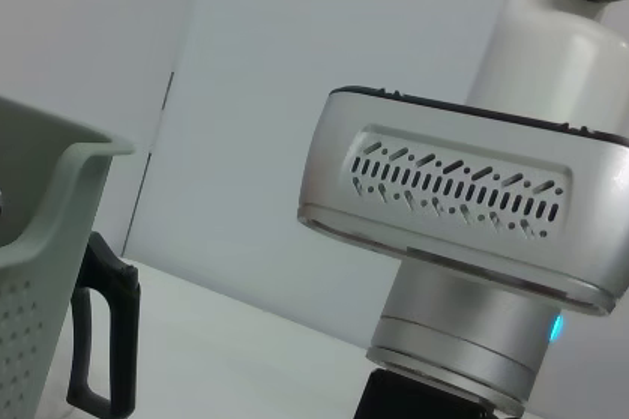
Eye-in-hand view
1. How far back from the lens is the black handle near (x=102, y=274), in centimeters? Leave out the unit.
50.6
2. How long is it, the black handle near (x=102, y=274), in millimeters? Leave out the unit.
99
